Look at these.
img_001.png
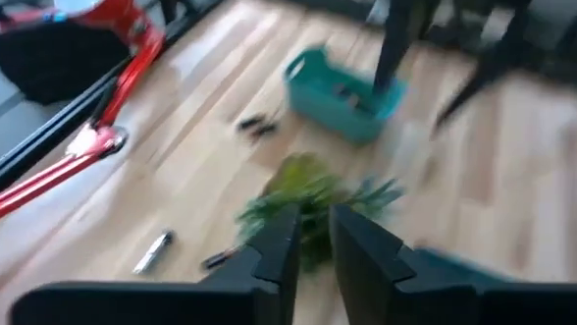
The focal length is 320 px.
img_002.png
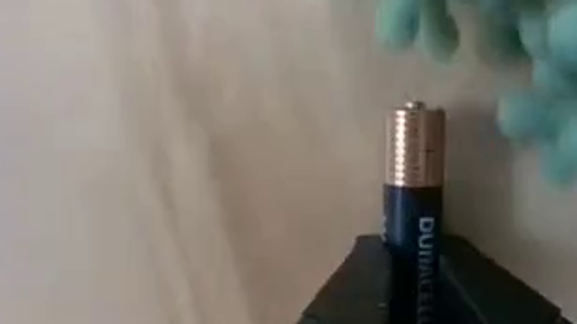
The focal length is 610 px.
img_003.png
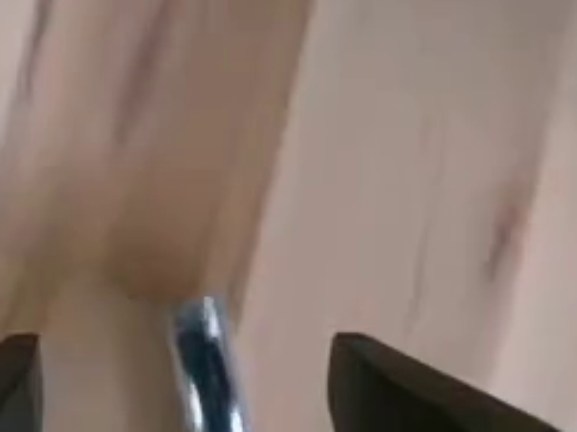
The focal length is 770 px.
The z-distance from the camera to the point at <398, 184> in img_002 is 10 cm.
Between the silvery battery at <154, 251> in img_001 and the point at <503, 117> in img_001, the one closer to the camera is the silvery battery at <154, 251> in img_001.
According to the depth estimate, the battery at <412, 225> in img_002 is 10 cm from the camera.
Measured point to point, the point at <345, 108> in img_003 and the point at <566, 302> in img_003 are 5 cm apart.
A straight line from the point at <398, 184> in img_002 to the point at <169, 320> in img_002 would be 5 cm long.
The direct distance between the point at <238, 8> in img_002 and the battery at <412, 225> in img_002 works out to 5 cm.
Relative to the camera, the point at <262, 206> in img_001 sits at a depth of 31 cm.
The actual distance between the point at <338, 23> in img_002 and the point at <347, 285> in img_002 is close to 5 cm.
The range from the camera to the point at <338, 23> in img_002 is 11 cm.
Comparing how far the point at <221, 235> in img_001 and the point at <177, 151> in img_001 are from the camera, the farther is the point at <177, 151> in img_001.
